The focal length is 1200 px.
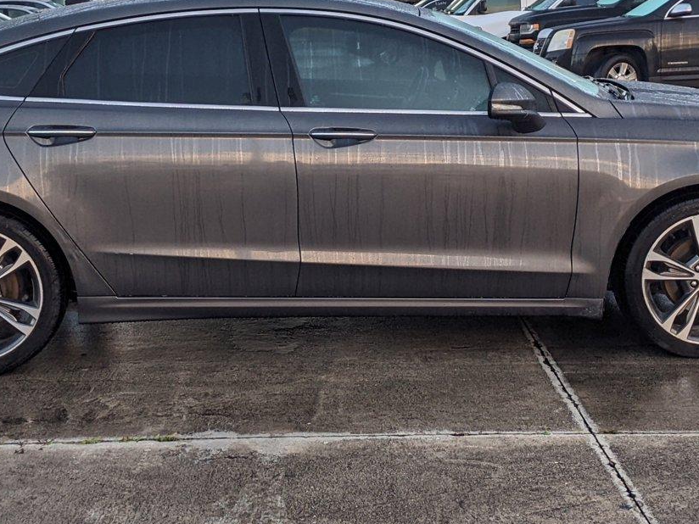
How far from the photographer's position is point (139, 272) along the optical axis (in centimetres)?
503

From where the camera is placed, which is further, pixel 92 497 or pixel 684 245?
pixel 684 245

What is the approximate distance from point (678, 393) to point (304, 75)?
2023 mm

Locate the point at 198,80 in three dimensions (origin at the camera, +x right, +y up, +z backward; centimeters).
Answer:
(-64, 77, -504)

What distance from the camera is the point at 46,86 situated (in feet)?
16.4

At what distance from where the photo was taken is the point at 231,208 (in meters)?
5.00

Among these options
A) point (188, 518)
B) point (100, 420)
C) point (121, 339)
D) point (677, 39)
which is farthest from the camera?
point (677, 39)

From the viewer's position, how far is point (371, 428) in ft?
15.0

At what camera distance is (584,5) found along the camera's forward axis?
20.4m

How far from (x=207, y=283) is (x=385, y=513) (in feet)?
5.14

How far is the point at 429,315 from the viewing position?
17.3 feet

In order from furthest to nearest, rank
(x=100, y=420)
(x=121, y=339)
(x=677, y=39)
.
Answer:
(x=677, y=39) → (x=121, y=339) → (x=100, y=420)

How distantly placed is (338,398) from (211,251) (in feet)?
2.65

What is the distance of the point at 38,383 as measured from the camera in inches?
201

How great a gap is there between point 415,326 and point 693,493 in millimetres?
2129

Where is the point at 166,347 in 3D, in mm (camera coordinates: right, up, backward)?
(-856, -397, -5646)

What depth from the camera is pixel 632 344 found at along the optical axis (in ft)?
18.4

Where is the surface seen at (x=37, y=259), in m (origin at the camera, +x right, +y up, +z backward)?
(-1.29, 0.01, -4.97)

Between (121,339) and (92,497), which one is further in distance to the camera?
(121,339)

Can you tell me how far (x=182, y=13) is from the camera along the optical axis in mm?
5070

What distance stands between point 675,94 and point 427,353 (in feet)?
5.57

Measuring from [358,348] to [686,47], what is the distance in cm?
1113

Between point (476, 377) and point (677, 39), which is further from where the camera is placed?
point (677, 39)
